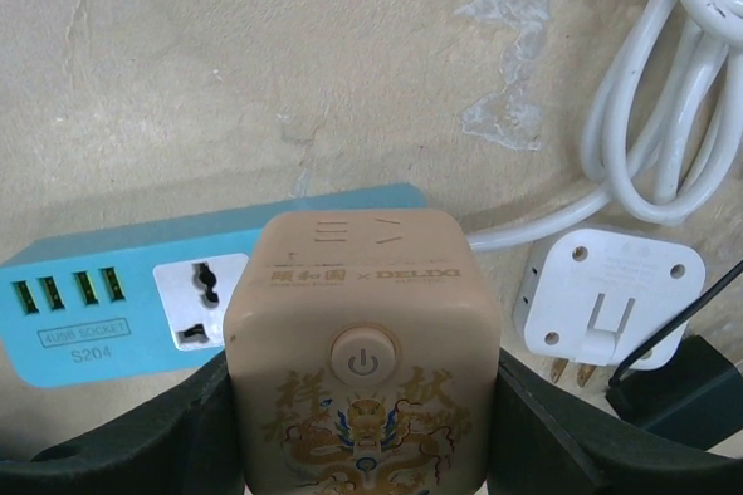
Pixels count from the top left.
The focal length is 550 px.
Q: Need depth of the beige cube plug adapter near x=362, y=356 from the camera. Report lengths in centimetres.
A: From the lens, the beige cube plug adapter near x=362, y=356 is about 10.8 centimetres away.
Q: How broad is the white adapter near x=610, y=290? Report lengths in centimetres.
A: The real width of the white adapter near x=610, y=290 is roughly 6.1 centimetres.
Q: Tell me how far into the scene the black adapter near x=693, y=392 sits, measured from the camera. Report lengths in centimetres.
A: The depth of the black adapter near x=693, y=392 is 21.5 centimetres.
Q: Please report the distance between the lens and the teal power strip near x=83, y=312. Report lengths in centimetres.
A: The estimated depth of the teal power strip near x=83, y=312 from the camera is 18.9 centimetres.
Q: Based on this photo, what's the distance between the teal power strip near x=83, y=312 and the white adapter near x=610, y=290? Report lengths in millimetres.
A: The white adapter near x=610, y=290 lies at a distance from the teal power strip near x=83, y=312 of about 193 millimetres.
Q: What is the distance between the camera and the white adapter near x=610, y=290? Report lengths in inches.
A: From where the picture was taken, the white adapter near x=610, y=290 is about 8.2 inches away.
